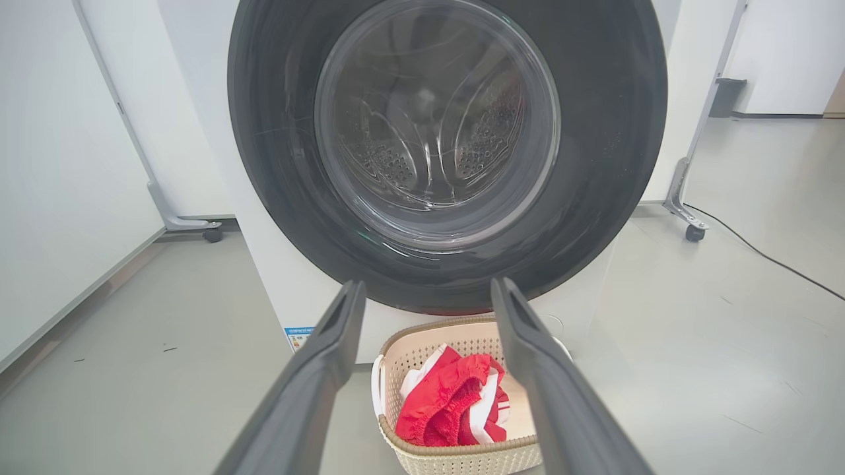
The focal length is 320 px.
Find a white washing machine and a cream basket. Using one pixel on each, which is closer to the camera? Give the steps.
White washing machine: pixel (432, 127), depth ≈ 45.3 cm
Cream basket: pixel (471, 334), depth ≈ 57.2 cm
Depths: 45.3 < 57.2
Answer: white washing machine
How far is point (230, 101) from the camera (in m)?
0.350
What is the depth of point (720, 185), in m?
1.382
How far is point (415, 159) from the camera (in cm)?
48.1
